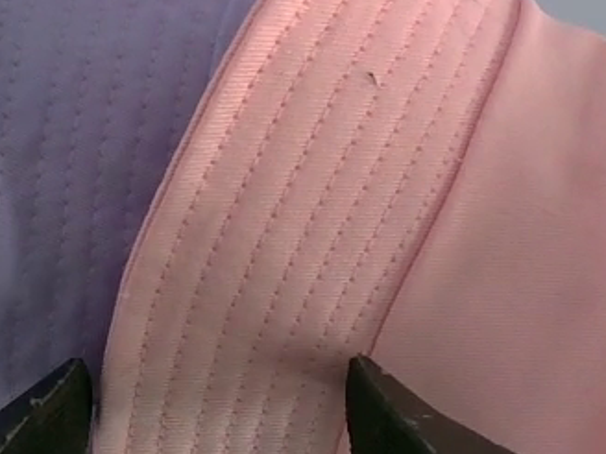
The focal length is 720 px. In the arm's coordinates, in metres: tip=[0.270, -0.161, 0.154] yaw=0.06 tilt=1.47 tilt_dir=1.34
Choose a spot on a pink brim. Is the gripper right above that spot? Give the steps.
Pink brim: at (255, 322)
Where the gripper would land: (215, 375)
Gap right in the picture ≈ -0.015 m (as if seen from straight overhead; perspective puts the point's pixel right of the landing spot)
Gap up in the picture ≈ 0.005 m
Picture right, in the arm's axes = (cos(yaw), sin(yaw)) = (cos(0.06), sin(0.06)) = (0.998, 0.060)
Picture up, in the arm's axes = (-sin(yaw), cos(yaw)) = (-0.060, 0.998)
Move = gap right × picture right + gap up × picture up = -0.015 × (0.998, 0.060) + 0.005 × (-0.060, 0.998) = (-0.015, 0.004) m
Target = tip + move = (0.270, -0.161) + (-0.015, 0.004) = (0.255, -0.157) m
Distance to move = √((-0.015)² + 0.004²) = 0.016 m
Lined up (within 0.02 m)? 0.016 < 0.02, so yes
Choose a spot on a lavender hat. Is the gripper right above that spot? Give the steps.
Lavender hat: at (61, 155)
Where the gripper would land: (215, 375)
Gap right in the picture ≈ -0.031 m
Gap up in the picture ≈ 0.040 m
Picture right, in the arm's axes = (cos(yaw), sin(yaw)) = (cos(0.06), sin(0.06)) = (0.998, 0.060)
Picture up, in the arm's axes = (-sin(yaw), cos(yaw)) = (-0.060, 0.998)
Move = gap right × picture right + gap up × picture up = -0.031 × (0.998, 0.060) + 0.040 × (-0.060, 0.998) = (-0.033, 0.038) m
Target = tip + move = (0.270, -0.161) + (-0.033, 0.038) = (0.237, -0.123) m
Distance to move = √((-0.033)² + 0.038²) = 0.050 m
Lined up (within 0.02 m)? 0.050 ≥ 0.02, so no
